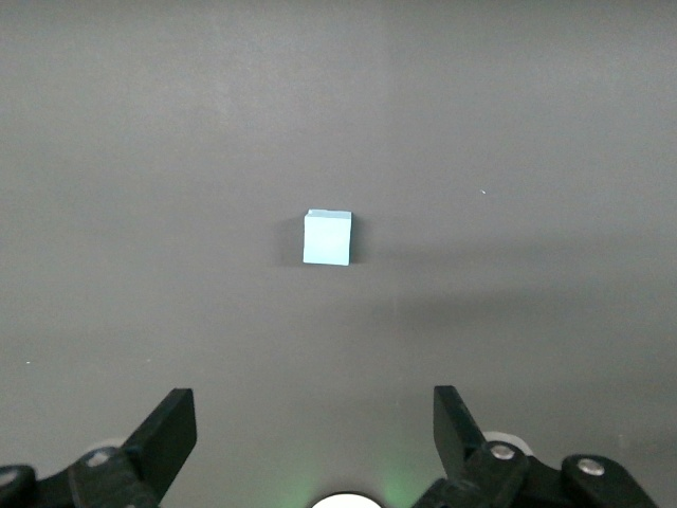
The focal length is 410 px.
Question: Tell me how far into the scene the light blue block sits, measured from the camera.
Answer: 51.2 cm

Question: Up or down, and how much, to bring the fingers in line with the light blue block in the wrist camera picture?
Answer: up: 7.1 cm

